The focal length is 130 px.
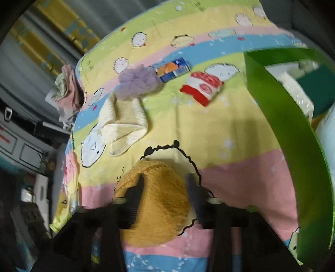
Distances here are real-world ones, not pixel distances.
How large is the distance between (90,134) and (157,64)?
0.31 metres

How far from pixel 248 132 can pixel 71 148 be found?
528mm

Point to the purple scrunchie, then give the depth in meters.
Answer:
(136, 80), 0.274 meters

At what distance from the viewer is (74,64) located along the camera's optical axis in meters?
0.70

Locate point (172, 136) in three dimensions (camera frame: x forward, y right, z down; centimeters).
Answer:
(21.0, 0.9, -1.1)

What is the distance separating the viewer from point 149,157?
21.6 cm

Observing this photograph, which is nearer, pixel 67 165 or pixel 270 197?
pixel 270 197

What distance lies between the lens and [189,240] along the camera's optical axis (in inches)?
4.82

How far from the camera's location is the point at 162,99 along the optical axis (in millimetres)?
262

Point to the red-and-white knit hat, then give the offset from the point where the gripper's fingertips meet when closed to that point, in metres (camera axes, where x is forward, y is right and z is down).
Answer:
[201, 87], offset (0.054, 0.053, -0.124)

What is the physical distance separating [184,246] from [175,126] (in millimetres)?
181

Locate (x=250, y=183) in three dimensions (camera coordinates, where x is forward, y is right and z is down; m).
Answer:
(0.123, 0.098, 0.047)

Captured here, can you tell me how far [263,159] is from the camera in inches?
4.95

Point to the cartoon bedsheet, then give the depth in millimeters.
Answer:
(241, 130), 158 millimeters

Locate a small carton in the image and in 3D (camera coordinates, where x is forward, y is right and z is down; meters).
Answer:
(173, 69), at (0.259, 0.017, -0.168)

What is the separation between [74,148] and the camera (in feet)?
1.27

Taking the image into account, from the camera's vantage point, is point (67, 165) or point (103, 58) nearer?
point (67, 165)

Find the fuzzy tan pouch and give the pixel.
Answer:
(159, 201)

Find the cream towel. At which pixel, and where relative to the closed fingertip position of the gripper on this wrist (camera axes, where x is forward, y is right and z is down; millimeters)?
(123, 117), offset (135, -93, -92)

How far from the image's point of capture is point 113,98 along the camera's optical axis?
283 millimetres

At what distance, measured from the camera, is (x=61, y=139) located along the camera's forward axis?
106.5 centimetres

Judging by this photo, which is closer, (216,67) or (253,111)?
(253,111)

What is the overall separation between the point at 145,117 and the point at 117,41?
18.27 inches
